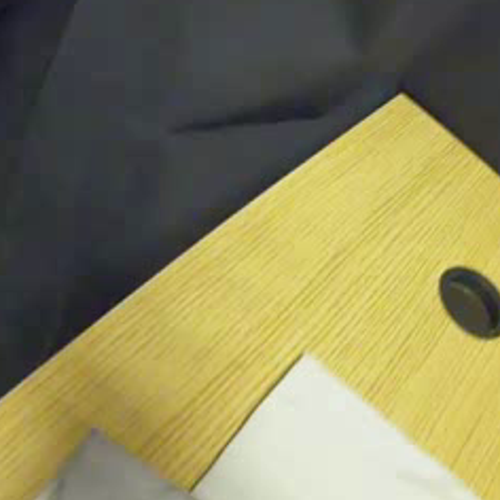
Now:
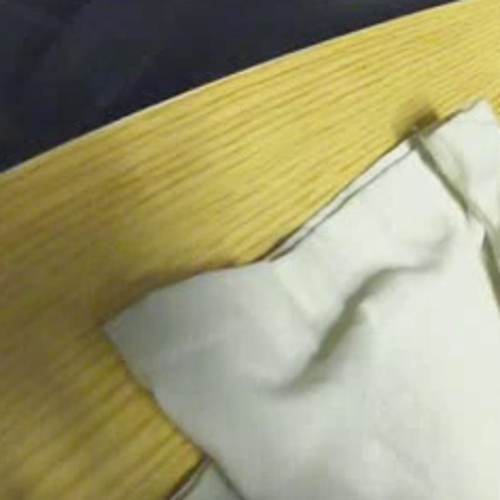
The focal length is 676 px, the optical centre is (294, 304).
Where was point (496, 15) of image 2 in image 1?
[318, 182]
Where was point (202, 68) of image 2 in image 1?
[109, 289]
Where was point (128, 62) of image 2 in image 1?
[53, 295]
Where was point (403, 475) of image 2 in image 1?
out of view
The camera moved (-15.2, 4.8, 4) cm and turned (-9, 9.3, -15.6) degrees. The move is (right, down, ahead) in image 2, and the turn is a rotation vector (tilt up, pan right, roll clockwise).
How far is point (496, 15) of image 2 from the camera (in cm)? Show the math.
Same point in image 1: (318, 182)
Lens distortion: too large to triangulate
Estimated depth ≈ 37.3 cm
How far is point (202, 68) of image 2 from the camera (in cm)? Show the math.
Same point in image 1: (109, 289)
Lens distortion: too large to triangulate
Estimated depth ≈ 47.0 cm
